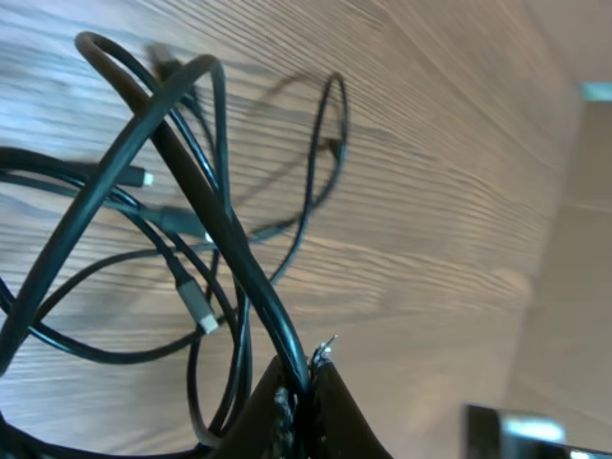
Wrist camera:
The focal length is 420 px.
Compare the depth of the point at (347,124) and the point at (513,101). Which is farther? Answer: the point at (513,101)
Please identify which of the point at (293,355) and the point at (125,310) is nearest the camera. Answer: the point at (293,355)
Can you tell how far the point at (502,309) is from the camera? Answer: 0.748 meters
